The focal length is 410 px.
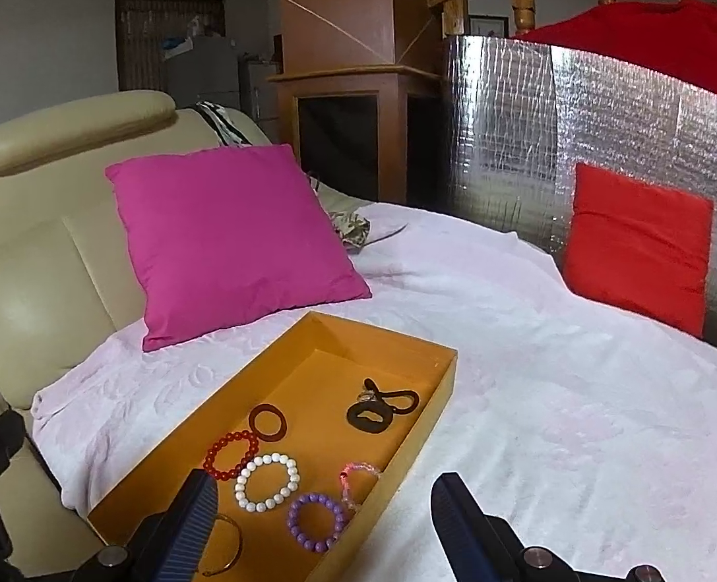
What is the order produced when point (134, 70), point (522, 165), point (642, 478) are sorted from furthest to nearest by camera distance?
point (134, 70), point (522, 165), point (642, 478)

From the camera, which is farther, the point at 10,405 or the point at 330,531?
the point at 10,405

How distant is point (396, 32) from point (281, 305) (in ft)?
2.65

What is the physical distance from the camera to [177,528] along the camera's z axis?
0.265 ft

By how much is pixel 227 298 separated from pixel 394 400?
31.1 centimetres

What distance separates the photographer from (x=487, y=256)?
2.591 feet

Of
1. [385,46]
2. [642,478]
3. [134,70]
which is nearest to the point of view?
[642,478]

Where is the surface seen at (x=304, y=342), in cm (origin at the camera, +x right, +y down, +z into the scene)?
(-7.0, 6.6, 52.0)

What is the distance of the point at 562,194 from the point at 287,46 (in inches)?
35.71

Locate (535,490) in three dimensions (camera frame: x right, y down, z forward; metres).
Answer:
(0.184, 0.189, 0.344)

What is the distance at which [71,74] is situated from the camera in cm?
287.4

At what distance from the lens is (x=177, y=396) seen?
1.570ft

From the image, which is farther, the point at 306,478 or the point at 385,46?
the point at 385,46

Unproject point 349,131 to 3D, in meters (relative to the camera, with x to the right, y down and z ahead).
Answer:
(-0.016, -0.465, 1.114)

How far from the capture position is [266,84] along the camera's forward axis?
4.43m

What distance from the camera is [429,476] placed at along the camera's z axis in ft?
1.20

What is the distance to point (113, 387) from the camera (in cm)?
49.7

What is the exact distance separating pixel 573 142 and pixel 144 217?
1055mm

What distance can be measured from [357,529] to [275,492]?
10.0cm

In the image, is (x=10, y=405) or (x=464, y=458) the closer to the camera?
(x=464, y=458)

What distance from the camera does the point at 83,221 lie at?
615 millimetres

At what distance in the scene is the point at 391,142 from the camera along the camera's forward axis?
1.06m

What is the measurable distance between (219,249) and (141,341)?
0.20m
